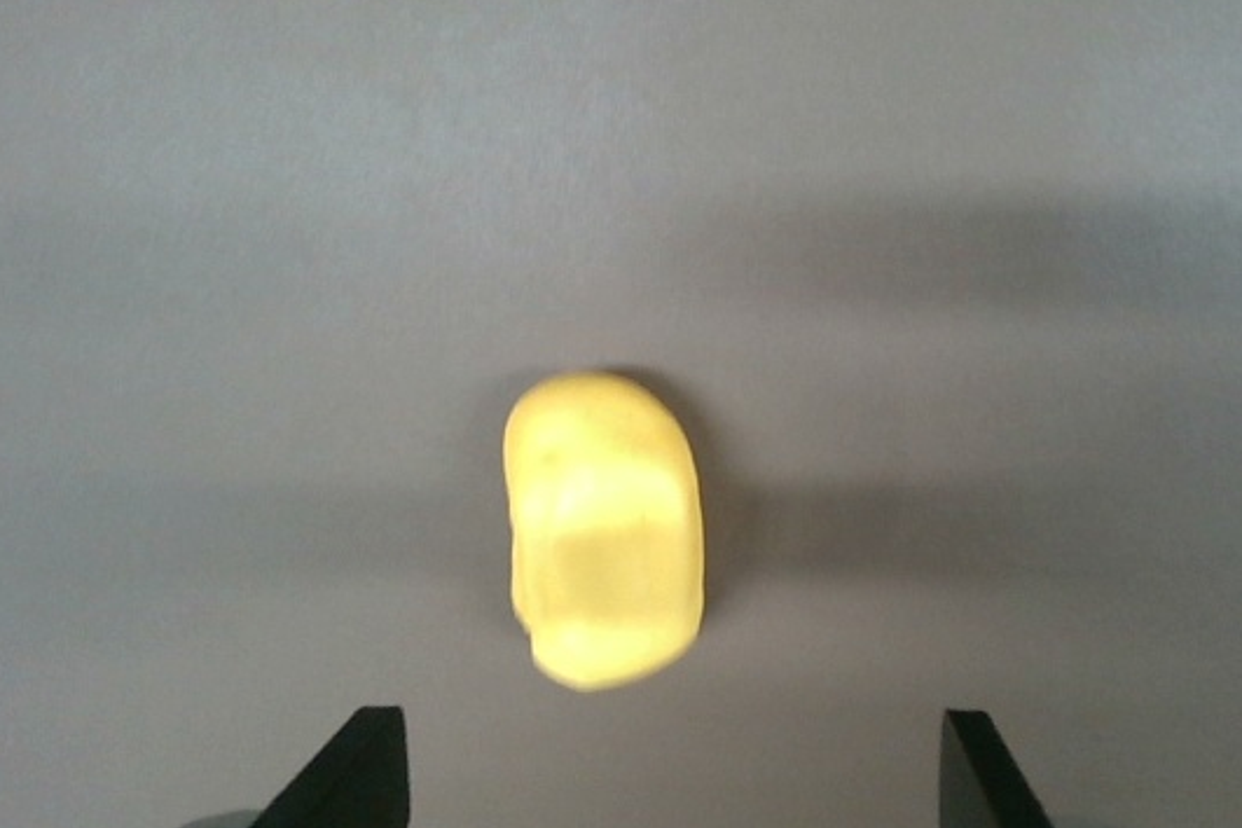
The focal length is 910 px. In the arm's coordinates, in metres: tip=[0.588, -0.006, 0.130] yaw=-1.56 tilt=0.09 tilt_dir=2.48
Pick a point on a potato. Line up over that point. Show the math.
Potato: pixel (602, 527)
Going straight down, the gripper lands at: (722, 558)
Offset right in the picture ≈ -0.029 m
Offset up in the picture ≈ 0.023 m
Picture right, in the arm's axes = (cos(yaw), sin(yaw)) = (cos(-1.56), sin(-1.56)) = (0.011, -1.000)
Picture up, in the arm's axes = (-sin(yaw), cos(yaw)) = (1.000, 0.011)
Move = offset right · picture right + offset up · picture up = -0.029 · (0.011, -1.000) + 0.023 · (1.000, 0.011) = (0.023, 0.029) m
New position = tip + move = (0.588, -0.006) + (0.023, 0.029) = (0.611, 0.023) m
Length of the move = √(0.023² + 0.029²) = 0.037 m
Lined up to begin with (within 0.02 m)? 0.037 ≥ 0.02, so no
